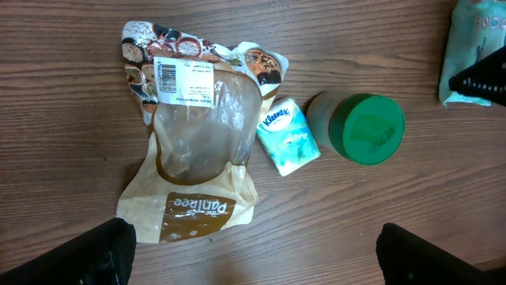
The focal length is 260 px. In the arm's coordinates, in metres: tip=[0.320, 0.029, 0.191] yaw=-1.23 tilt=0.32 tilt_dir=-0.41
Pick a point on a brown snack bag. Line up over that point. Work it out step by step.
Brown snack bag: pixel (194, 150)
Where the gripper would land: (216, 141)
Gap right in the picture: about -0.021 m
Gap up in the picture: about -0.011 m
Picture right, in the arm's axes = (cos(yaw), sin(yaw)) = (cos(-1.23), sin(-1.23)) = (0.334, -0.942)
Picture up, in the arm's axes = (-sin(yaw), cos(yaw)) = (0.942, 0.334)
Move = gap right * picture right + gap up * picture up = -0.021 * (0.334, -0.942) + (-0.011) * (0.942, 0.334) = (-0.017, 0.016) m
New position = tip + move = (0.320, 0.029) + (-0.017, 0.016) = (0.303, 0.045) m
Distance to move = sqrt((-0.017)^2 + 0.016^2) = 0.023 m
Lined up to begin with (within 0.02 m)? 0.023 >= 0.02, so no
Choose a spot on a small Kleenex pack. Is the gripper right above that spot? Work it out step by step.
Small Kleenex pack: pixel (288, 135)
Where the gripper would land: (216, 141)
Gap right in the picture: about 0.078 m
Gap up in the picture: about 0.002 m
Picture right, in the arm's axes = (cos(yaw), sin(yaw)) = (cos(-1.23), sin(-1.23)) = (0.334, -0.942)
Picture up, in the arm's axes = (-sin(yaw), cos(yaw)) = (0.942, 0.334)
Move = gap right * picture right + gap up * picture up = 0.078 * (0.334, -0.942) + 0.002 * (0.942, 0.334) = (0.028, -0.073) m
New position = tip + move = (0.320, 0.029) + (0.028, -0.073) = (0.348, -0.044) m
Distance to move = sqrt(0.028^2 + (-0.073)^2) = 0.078 m
Lined up (within 0.02 m)? 0.078 >= 0.02, so no
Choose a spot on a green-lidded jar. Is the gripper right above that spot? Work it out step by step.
Green-lidded jar: pixel (364, 129)
Where the gripper would land: (216, 141)
Gap right in the picture: about 0.130 m
Gap up in the picture: about 0.017 m
Picture right, in the arm's axes = (cos(yaw), sin(yaw)) = (cos(-1.23), sin(-1.23)) = (0.334, -0.942)
Picture up, in the arm's axes = (-sin(yaw), cos(yaw)) = (0.942, 0.334)
Move = gap right * picture right + gap up * picture up = 0.130 * (0.334, -0.942) + 0.017 * (0.942, 0.334) = (0.059, -0.117) m
New position = tip + move = (0.320, 0.029) + (0.059, -0.117) = (0.379, -0.088) m
Distance to move = sqrt(0.059^2 + (-0.117)^2) = 0.131 m
Lined up (within 0.02 m)? 0.131 >= 0.02, so no
